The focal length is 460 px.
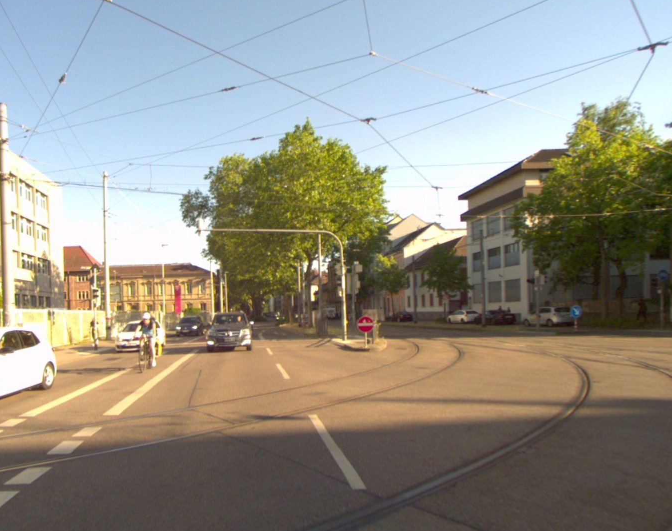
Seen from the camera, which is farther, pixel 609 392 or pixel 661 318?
pixel 661 318

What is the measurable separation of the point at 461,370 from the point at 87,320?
2408cm

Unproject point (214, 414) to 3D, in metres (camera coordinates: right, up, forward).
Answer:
(-2.00, -2.41, 6.97)

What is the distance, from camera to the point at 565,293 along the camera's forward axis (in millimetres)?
50765

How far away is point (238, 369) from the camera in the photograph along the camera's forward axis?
41.0 ft

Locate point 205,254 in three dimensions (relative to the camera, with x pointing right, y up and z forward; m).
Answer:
(-16.90, 1.44, 56.37)

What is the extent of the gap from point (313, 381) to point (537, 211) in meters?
27.7

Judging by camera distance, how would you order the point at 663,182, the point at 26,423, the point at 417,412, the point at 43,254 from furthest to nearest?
the point at 43,254
the point at 663,182
the point at 417,412
the point at 26,423

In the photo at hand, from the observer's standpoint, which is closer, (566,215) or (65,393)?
(65,393)

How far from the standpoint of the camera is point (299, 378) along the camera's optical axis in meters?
11.5

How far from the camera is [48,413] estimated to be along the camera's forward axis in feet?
22.4

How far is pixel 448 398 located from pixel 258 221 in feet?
97.7

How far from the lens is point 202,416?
270 inches

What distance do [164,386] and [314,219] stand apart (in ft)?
70.1

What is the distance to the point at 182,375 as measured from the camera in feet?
37.0

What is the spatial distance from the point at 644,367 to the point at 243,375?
10831 millimetres

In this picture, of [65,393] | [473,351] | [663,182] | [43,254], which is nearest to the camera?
[65,393]

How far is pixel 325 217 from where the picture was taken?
98.7ft

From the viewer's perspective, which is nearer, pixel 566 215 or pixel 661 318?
pixel 566 215

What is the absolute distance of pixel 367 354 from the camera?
16.7m

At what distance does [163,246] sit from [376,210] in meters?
22.4

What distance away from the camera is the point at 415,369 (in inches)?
540

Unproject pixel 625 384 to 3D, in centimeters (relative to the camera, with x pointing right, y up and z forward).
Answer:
(591, -262, 1112)
